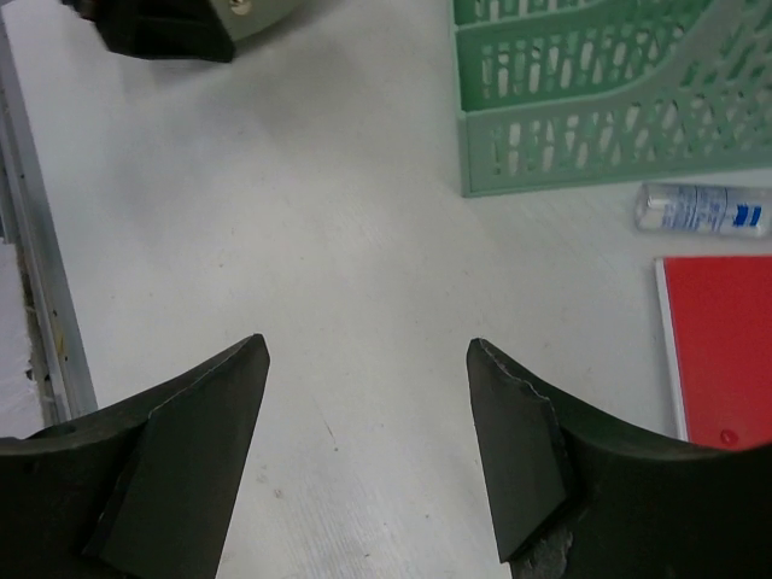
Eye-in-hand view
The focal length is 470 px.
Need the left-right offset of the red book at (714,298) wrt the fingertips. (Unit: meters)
right: 0.201
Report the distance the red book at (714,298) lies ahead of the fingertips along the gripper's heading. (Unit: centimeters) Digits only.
9.5
